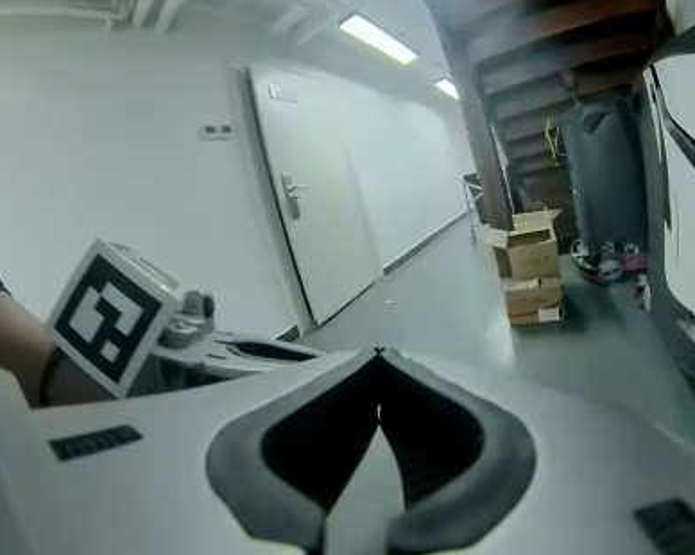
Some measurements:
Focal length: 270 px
Q: Give me the range from the camera to point [454, 126].
[1] 21.4 feet
[2] 51.6 feet
[3] 33.2 feet
[4] 13.8 feet
A: 4
Q: Does point [287, 163] fall at a range of less than 3 feet from the camera?
[1] No
[2] Yes
A: 1
Q: is point [378, 301] closer than 5 feet to the camera
[1] No
[2] Yes
A: 1
Q: Guess how far point [394, 25] is from the lens.
[1] 6.3 feet
[2] 4.2 feet
[3] 9.5 feet
A: 1
Q: I wonder if point [430, 126] is further away from the camera than point [550, 20].
[1] Yes
[2] No
A: 1
Q: Please give distance of point [394, 25] from point [212, 278].
[1] 14.0 feet
[2] 21.2 feet
[3] 9.2 feet
[4] 32.1 feet
A: 3
Q: What is the depth value of point [212, 278]?
[1] 16.1 feet
[2] 2.8 feet
[3] 5.0 feet
[4] 9.0 feet
A: 3
Q: Checking: how far is point [550, 20] from point [454, 126]?
[1] 6.9 feet
[2] 2.1 feet
[3] 12.6 feet
[4] 3.8 feet
A: 3
